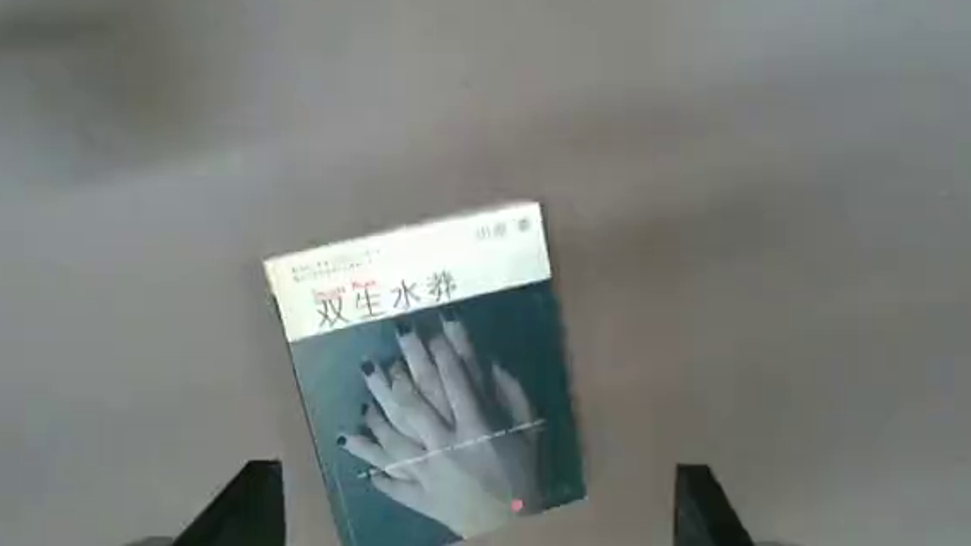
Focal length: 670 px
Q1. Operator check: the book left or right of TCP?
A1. left

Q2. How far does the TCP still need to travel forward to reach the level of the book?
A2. about 10 inches

